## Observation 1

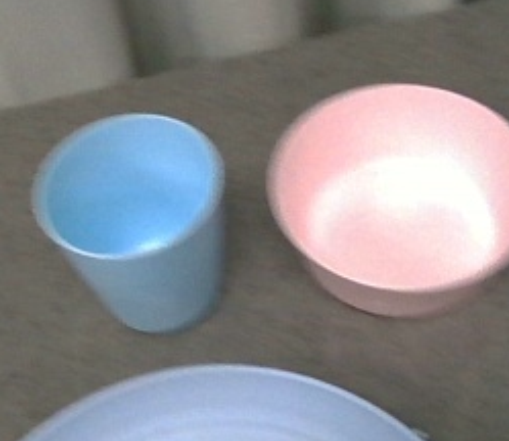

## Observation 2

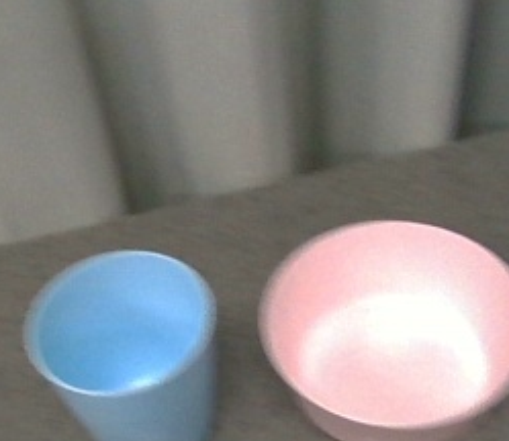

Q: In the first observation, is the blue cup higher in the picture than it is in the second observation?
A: yes
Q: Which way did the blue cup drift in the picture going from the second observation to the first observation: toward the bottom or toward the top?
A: toward the top
